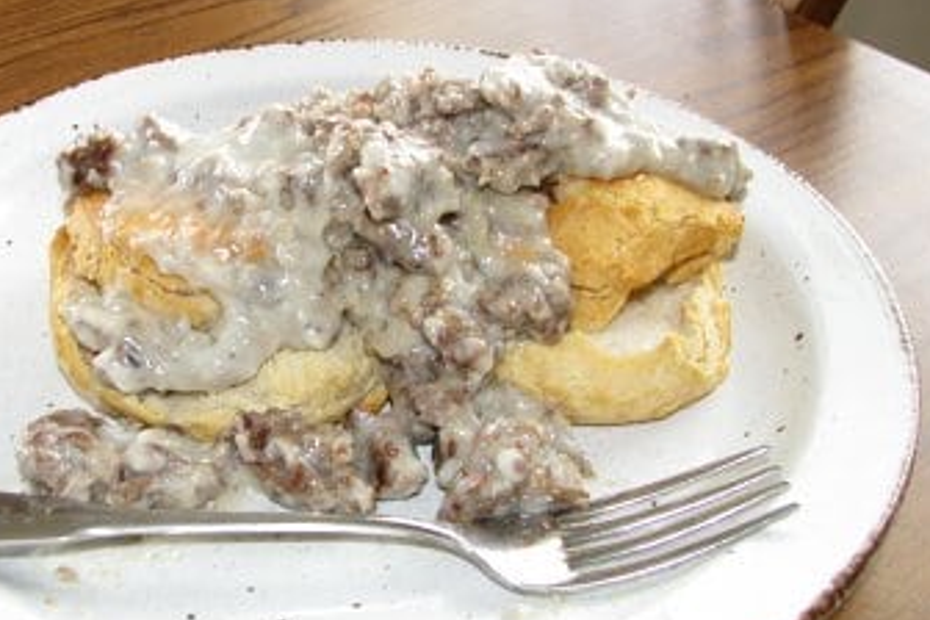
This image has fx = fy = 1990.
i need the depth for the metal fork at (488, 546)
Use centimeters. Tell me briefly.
Looks like 39.8 centimetres.
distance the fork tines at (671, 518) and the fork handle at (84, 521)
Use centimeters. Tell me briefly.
That's roughly 11.6 centimetres.
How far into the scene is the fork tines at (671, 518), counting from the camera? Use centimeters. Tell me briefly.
Somewhere near 39.5 centimetres.
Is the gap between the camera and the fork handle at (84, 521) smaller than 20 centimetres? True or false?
false
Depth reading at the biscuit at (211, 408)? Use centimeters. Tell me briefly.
Depth: 43.1 centimetres.
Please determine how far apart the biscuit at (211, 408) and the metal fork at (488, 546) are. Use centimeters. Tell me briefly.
Somewhere around 7.2 centimetres.
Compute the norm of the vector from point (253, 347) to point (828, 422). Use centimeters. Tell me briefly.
About 12.1 centimetres, straight-line.
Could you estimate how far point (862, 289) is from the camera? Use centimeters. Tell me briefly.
44.3 centimetres or so.
